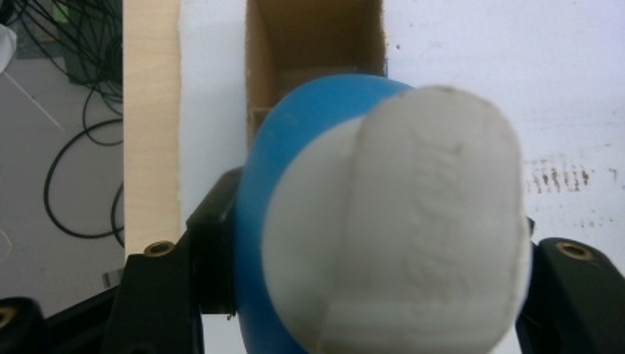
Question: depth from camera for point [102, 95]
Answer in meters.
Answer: It's 1.174 meters away.

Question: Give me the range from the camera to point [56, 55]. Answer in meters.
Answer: Depth: 1.189 meters.

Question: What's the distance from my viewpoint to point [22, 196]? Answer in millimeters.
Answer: Somewhere near 1164 millimeters.

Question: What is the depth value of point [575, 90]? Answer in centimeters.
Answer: It's roughly 37.9 centimeters from the lens.

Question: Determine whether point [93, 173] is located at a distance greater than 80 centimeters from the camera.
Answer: Yep.

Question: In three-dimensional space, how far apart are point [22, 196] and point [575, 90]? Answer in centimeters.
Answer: About 159.5 centimeters.

